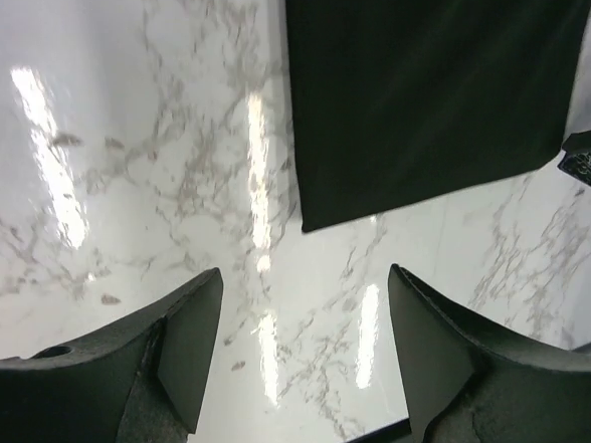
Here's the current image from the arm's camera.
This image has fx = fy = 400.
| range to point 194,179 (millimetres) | 216 |
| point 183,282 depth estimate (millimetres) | 239 |
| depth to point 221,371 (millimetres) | 279 |
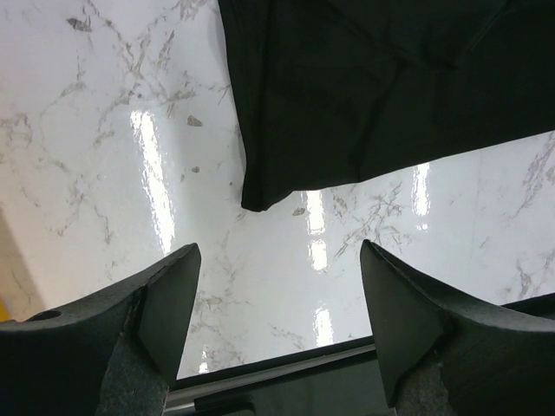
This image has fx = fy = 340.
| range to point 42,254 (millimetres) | 241 |
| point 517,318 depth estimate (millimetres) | 70 |
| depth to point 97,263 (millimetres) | 251 |
